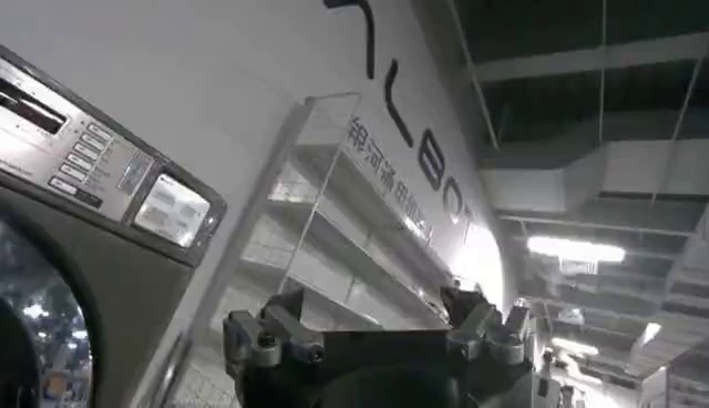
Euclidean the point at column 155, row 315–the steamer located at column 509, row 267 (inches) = steamer not found
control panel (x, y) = column 104, row 166
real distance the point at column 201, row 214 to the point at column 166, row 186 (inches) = 3.4
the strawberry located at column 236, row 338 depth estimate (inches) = not in view
